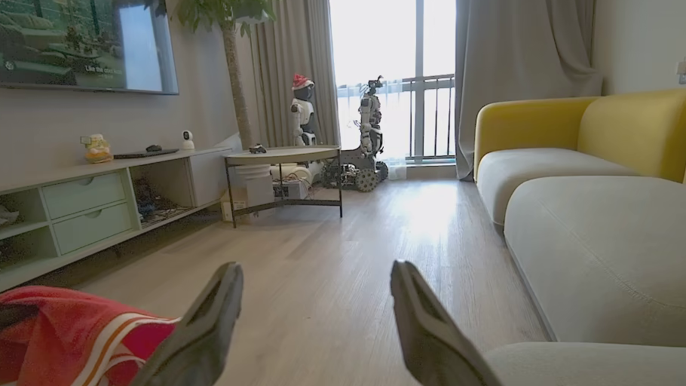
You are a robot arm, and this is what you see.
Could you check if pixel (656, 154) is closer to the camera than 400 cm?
yes
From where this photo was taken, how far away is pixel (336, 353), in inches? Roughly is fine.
I'd say 41 in.
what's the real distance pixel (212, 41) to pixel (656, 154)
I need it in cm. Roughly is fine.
Best guess: 299 cm.
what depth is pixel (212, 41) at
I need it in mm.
Looks like 3084 mm.
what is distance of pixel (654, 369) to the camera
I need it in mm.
Somewhere near 408 mm.
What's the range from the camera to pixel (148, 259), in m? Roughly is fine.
Roughly 1.87 m.
